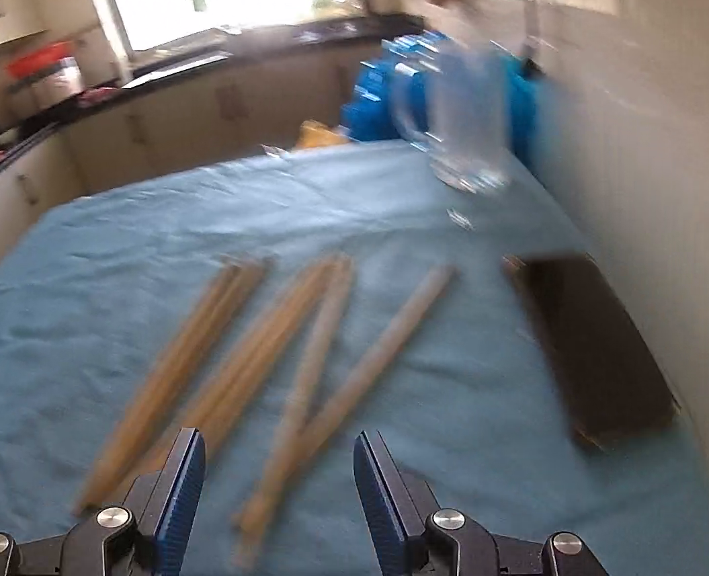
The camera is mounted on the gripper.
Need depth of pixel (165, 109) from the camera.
Around 1314mm
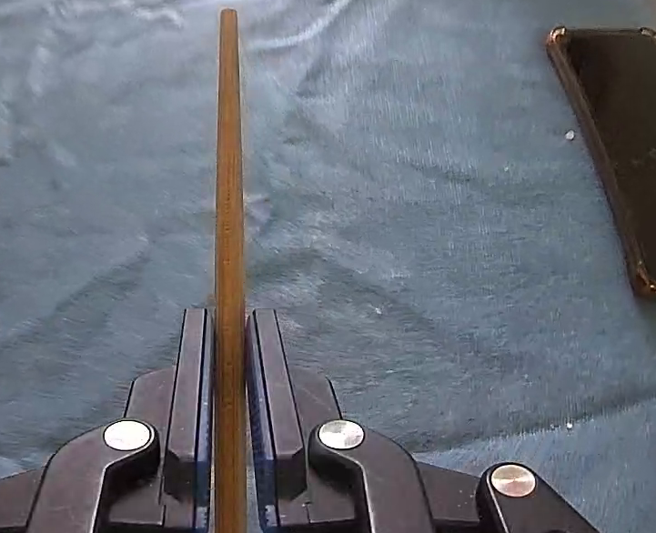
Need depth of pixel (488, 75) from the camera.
Around 272mm
